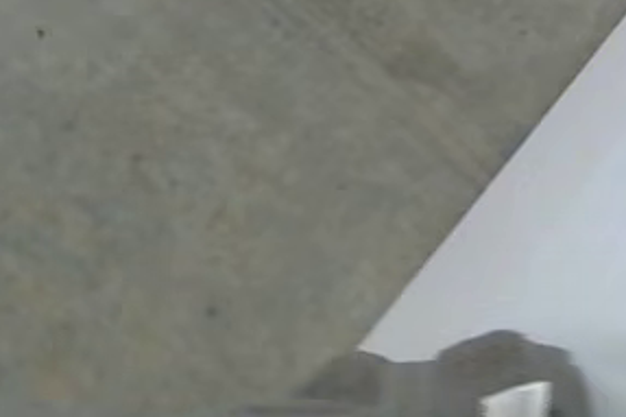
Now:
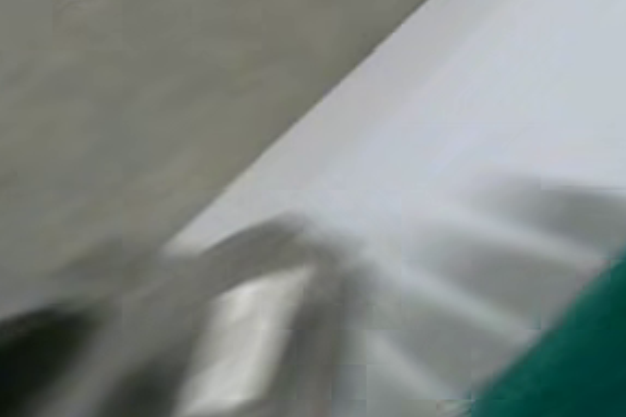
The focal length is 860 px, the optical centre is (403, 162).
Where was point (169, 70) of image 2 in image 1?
[340, 193]
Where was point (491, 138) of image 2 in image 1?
out of view
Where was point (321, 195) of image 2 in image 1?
[510, 297]
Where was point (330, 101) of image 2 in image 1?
[485, 204]
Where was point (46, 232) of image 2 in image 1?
[252, 347]
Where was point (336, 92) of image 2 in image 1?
[489, 195]
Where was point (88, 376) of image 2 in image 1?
out of view
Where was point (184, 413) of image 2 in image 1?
out of view
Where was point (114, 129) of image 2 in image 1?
[300, 251]
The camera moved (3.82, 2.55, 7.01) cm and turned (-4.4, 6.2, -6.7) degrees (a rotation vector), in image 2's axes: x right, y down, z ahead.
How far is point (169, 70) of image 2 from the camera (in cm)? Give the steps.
In image 1: (340, 193)
Lens distortion: small
Without the rotation = (340, 193) rotated by (4.4, -6.2, 6.7) degrees = (246, 114)
Shift in x = 246 − 169 = 77 px
Pixels from centre = 246 − 403 = -157 px
Depth = (focal length × move right − pixels from centre × move ahead) ÷ shift = (860 × 3.82 − (-157) × 7.01) ÷ 77 = (3285.2 − (-1100.57)) ÷ 77 = 4385.77 ÷ 77 = 57.0 cm
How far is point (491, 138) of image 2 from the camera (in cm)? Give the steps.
In image 1: out of view, so can't triangulate
Depth by eye ≈ 31.0 cm
